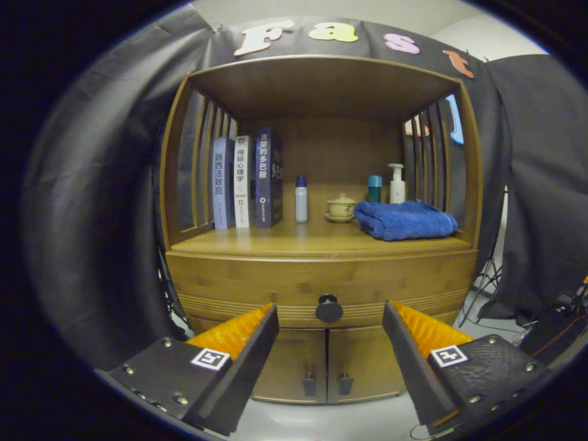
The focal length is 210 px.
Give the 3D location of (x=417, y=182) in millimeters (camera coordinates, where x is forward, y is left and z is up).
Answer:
(521, -349, 131)

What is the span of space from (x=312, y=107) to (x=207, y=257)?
0.51 metres

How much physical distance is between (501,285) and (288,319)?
1.31 metres

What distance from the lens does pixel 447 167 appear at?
14.88 inches

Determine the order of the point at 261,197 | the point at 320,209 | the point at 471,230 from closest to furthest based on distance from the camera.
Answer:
the point at 471,230 < the point at 261,197 < the point at 320,209

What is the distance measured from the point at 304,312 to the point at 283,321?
4.7 cm

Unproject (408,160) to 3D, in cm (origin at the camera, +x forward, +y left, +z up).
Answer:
(56.3, -35.1, 22.3)

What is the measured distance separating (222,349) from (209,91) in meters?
0.54

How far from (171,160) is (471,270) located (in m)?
0.61

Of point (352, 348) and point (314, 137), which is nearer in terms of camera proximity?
point (352, 348)

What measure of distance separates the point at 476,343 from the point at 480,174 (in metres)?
0.38

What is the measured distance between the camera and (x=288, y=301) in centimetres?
32.3

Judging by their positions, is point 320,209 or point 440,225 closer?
point 440,225

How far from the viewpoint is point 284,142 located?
2.036ft

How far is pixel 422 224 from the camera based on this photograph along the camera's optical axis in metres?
0.34

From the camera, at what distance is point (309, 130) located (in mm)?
606

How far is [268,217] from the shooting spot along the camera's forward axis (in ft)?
1.67

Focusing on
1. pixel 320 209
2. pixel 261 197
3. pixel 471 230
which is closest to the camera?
pixel 471 230

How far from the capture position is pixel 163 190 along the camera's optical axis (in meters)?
0.30

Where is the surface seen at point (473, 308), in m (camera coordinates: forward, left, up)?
(0.893, -1.171, -0.687)

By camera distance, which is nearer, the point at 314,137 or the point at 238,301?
the point at 238,301

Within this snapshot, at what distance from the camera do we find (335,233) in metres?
0.44

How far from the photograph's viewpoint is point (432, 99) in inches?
13.96
